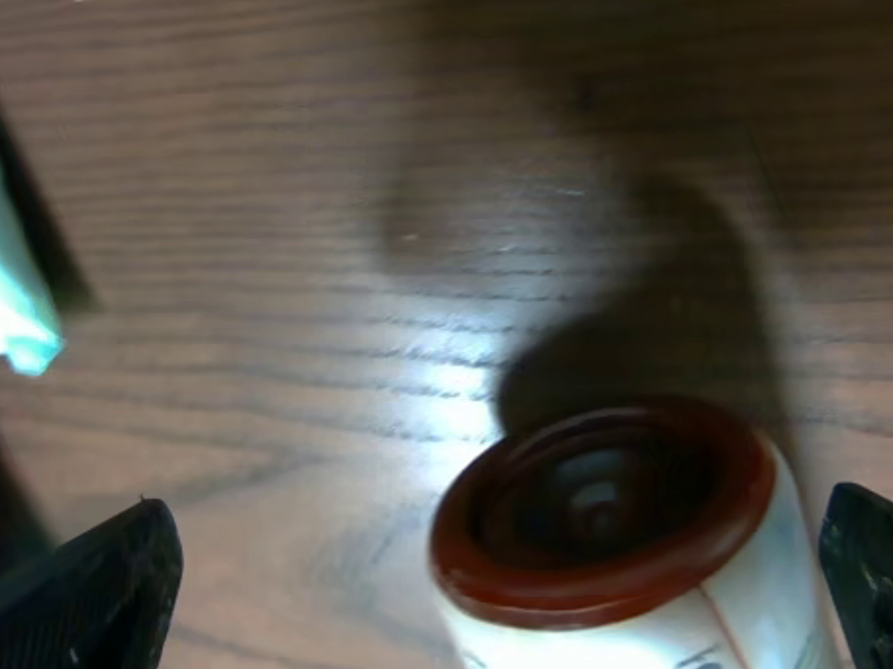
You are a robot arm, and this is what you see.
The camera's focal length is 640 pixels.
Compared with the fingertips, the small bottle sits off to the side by 2.3 cm to the right.
